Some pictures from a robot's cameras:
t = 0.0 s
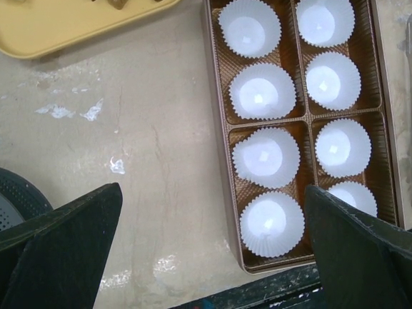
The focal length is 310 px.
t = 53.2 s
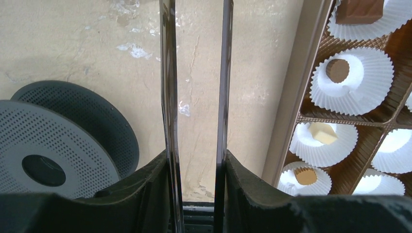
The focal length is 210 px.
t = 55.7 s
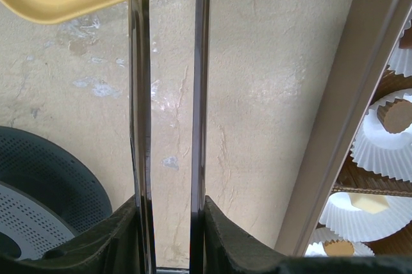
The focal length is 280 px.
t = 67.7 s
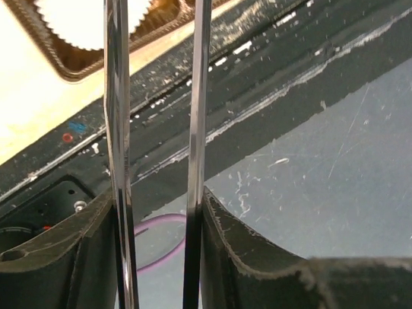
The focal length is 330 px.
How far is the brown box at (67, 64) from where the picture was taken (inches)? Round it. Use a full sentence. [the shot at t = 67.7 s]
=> Relative to the camera, the brown box at (67, 64) sits at a depth of 9 inches.
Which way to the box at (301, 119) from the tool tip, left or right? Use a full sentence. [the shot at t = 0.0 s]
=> With respect to the fingers, the box at (301, 119) is located on the right.
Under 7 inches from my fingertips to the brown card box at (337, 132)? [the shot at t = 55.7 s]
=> yep
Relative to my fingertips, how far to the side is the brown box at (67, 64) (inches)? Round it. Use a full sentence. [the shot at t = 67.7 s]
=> The off-center distance of the brown box at (67, 64) from the gripper centerline is 3 inches to the left.
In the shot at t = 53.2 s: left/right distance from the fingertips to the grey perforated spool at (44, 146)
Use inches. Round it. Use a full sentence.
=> Seen from the wrist camera, the grey perforated spool at (44, 146) is offset from the fingertips by 7 inches to the left.
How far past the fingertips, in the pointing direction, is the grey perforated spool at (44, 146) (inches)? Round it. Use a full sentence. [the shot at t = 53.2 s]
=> Along where the gripper points, the separation between its tips and the grey perforated spool at (44, 146) is 2 inches.
